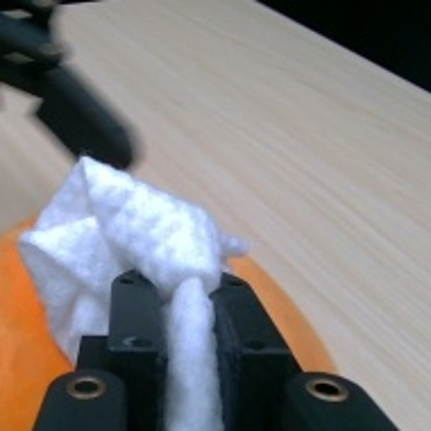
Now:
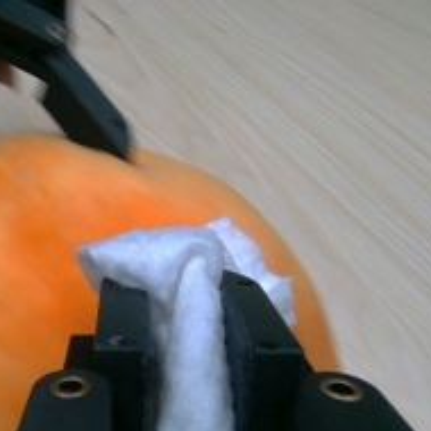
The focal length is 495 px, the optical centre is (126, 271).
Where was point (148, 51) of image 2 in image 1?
hidden
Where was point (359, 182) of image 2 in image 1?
[312, 249]
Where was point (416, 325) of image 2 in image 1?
[372, 388]
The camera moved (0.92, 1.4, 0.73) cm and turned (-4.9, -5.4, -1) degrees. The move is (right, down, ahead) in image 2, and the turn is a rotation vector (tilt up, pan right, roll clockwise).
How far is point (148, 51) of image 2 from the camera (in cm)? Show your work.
Same point in image 1: hidden, so can't triangulate
Estimated depth ≈ 35.7 cm
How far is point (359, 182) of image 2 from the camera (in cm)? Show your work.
Same point in image 1: (312, 249)
Lens distortion: small
Without the rotation = (312, 249) rotated by (4.9, 5.4, 1) degrees = (370, 208)
Parallax in y = 208 - 182 = 26 px
Pixels from centre = 208 - 271 = -63 px
Depth = (focal length * move down - pixels from centre * move ahead) / parallax = (495 * 1.4 - (-63) * 0.73) / 26 = (693 - (-45.99)) / 26 = 738.99 / 26 = 28.4 cm
